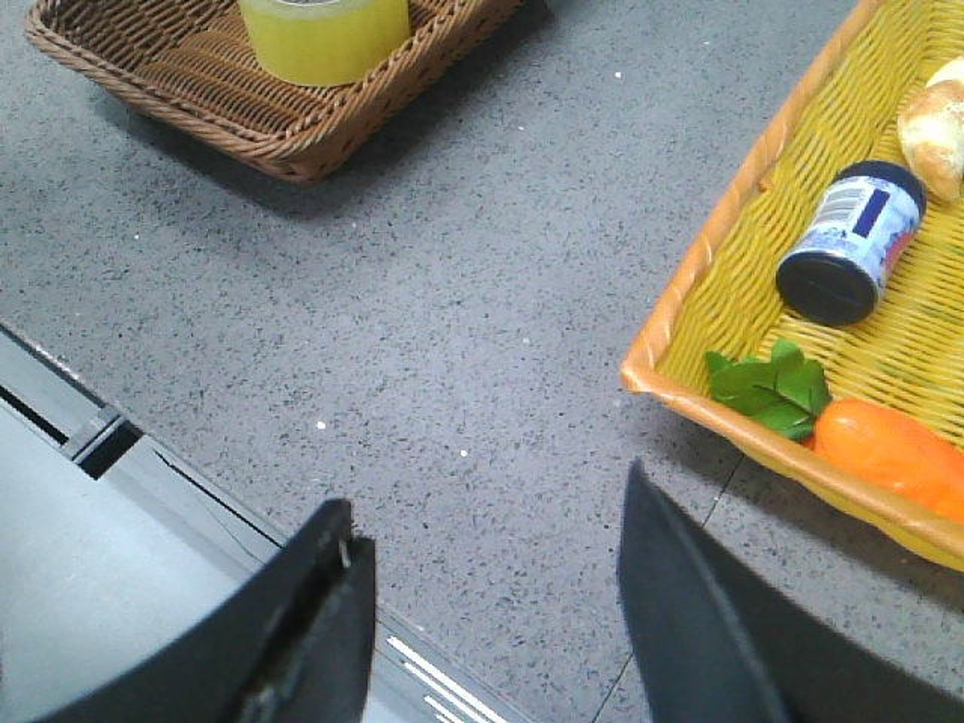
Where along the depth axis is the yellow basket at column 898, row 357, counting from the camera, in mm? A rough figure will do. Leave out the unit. 362
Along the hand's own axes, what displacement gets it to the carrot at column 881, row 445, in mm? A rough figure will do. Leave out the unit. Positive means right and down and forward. [155, 69, 165]
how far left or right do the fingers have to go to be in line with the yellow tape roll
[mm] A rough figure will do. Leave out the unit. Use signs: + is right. -99
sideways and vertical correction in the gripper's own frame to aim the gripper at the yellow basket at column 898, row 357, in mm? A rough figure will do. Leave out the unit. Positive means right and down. [199, 62]
